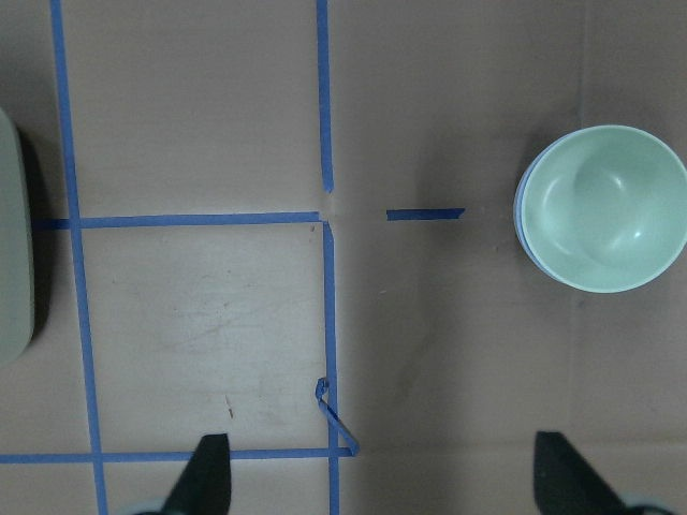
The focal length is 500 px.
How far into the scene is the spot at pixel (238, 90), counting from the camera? 0.454 metres
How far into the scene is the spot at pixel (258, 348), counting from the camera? 0.487 metres
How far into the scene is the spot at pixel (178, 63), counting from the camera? 0.451 metres
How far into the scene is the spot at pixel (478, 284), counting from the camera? 0.480 metres
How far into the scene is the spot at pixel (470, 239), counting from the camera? 0.474 metres
